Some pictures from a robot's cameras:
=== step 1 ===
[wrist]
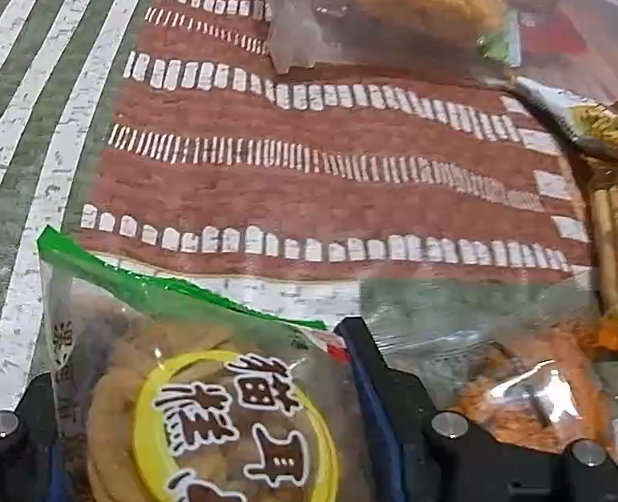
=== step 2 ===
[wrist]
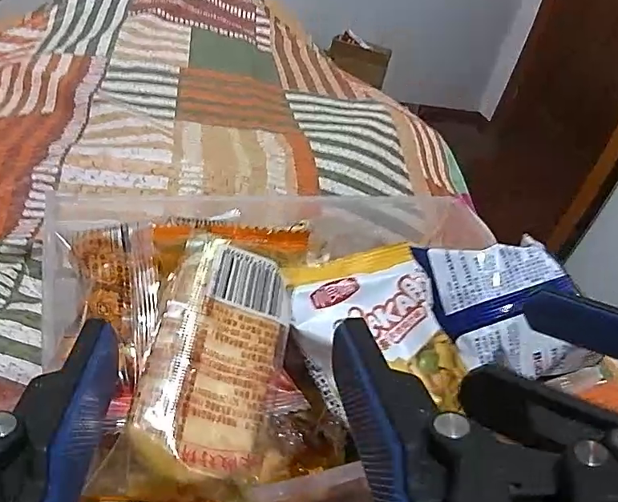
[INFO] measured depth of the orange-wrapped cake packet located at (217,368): 5.1 inches
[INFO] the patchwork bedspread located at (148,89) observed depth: 17.3 inches
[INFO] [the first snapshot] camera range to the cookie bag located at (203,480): 2.7 inches
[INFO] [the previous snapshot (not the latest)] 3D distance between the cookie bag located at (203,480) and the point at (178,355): 1.0 inches
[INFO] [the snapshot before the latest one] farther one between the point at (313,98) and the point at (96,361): the point at (313,98)
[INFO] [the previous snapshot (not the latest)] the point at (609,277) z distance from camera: 6.5 inches
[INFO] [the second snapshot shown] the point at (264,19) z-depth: 25.2 inches
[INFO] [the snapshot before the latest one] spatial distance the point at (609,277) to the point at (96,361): 6.9 inches
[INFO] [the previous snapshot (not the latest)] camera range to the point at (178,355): 3.4 inches
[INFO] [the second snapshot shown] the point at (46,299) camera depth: 6.4 inches
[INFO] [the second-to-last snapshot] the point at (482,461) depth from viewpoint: 2.9 inches
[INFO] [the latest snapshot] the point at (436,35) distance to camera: 76.5 inches
